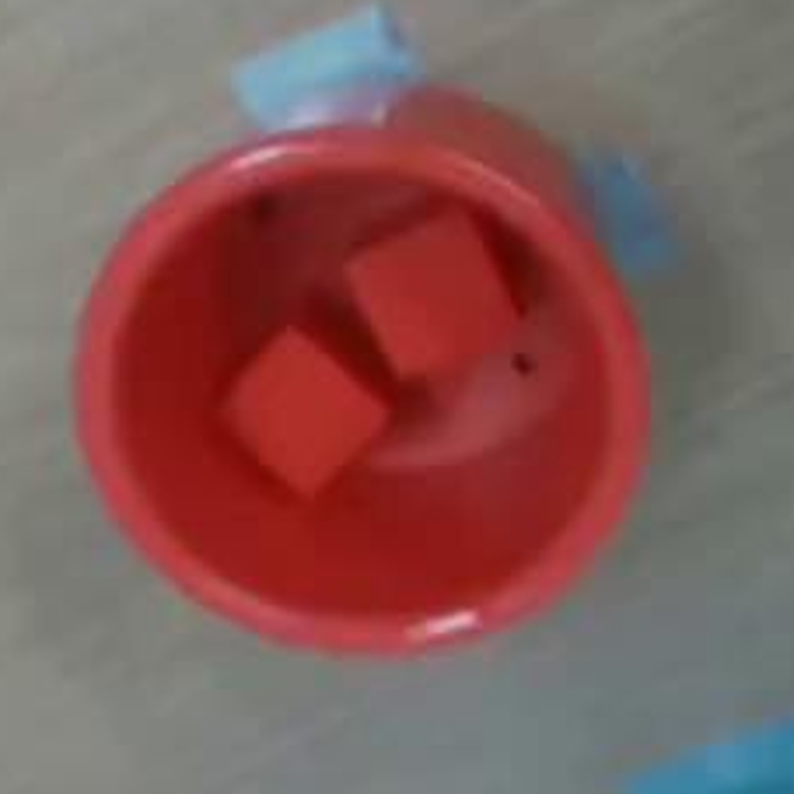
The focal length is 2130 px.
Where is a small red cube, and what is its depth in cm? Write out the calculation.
Pixel: (428, 288)
Edges: (402, 233), (466, 361)
Span in pixels = sqrt((466 - 402)^2 + (361 - 233)^2) = 143 px
Physical span ≈ 2.7 cm
Depth = focal length * physical span / span in pixels = 2130 * 2.7 / 143 = 40.2 cm
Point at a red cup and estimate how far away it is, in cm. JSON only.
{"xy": [459, 526], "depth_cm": 41.0}
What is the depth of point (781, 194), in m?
0.415
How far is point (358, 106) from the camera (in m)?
0.373
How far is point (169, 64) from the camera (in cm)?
40.5
